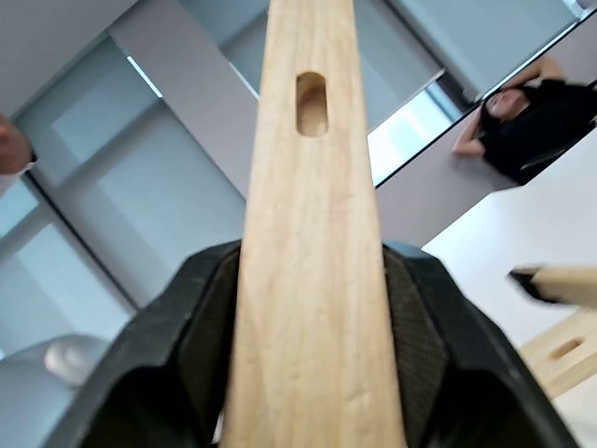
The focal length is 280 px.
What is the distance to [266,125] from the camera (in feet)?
0.31

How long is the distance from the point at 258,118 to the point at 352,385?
0.09 meters

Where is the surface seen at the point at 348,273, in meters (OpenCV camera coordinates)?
(0.012, 0.009, 0.075)

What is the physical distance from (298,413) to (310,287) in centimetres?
2.8

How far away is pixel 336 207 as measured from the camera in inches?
3.27

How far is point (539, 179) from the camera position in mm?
634

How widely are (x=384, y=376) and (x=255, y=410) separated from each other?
0.099 feet

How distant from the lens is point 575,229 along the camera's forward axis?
40.4cm

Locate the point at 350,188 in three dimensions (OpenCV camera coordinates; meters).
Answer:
(0.015, -0.015, 0.086)

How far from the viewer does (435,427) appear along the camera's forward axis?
5.8 cm

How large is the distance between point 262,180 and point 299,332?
0.151 ft

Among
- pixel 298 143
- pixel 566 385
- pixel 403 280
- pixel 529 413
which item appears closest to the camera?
pixel 529 413

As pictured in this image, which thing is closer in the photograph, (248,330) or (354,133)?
(248,330)

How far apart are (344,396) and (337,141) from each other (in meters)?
0.07

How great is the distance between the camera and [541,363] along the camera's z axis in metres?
0.25

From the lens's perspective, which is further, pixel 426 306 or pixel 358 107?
pixel 358 107

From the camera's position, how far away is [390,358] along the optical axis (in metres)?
0.07

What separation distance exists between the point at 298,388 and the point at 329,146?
70mm

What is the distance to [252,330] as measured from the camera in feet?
0.23

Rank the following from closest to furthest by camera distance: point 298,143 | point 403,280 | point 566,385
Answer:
point 403,280 → point 298,143 → point 566,385

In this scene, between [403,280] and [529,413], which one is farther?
[403,280]

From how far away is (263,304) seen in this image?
0.234 feet

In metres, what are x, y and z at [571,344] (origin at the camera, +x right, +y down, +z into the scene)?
(0.238, 0.095, 0.247)
